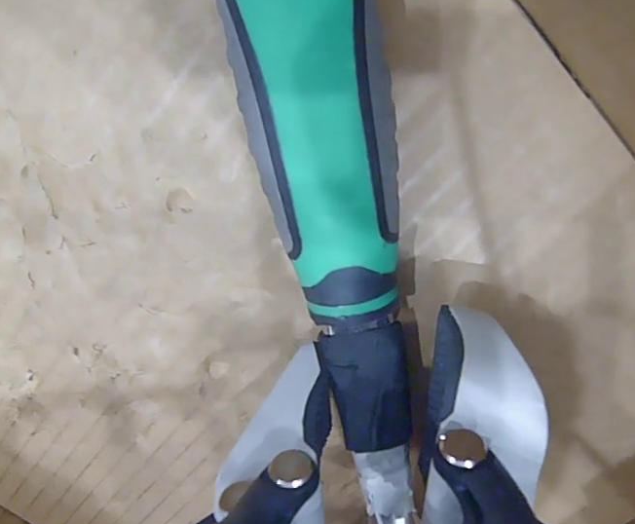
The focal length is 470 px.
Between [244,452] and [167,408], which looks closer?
[244,452]

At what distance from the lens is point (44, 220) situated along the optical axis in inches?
4.94

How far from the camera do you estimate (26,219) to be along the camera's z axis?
12.6cm

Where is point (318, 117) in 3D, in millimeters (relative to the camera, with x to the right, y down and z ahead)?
(0, -27, 95)

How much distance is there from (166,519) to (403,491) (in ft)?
0.290

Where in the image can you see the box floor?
(25, 152)

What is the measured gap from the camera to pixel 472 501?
0.071 metres

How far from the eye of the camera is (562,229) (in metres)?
0.106

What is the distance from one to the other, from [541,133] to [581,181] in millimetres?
15

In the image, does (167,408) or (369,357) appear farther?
(167,408)

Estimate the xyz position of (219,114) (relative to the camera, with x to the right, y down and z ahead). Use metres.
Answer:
(-0.022, -0.031, 0.112)

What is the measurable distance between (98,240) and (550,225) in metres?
0.110

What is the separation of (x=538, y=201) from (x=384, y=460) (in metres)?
0.071

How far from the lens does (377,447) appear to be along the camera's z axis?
0.352 ft

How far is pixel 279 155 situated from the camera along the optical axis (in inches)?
3.90

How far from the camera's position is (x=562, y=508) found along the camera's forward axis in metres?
0.133

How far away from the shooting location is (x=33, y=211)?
0.125 m

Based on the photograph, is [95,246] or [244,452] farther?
[95,246]
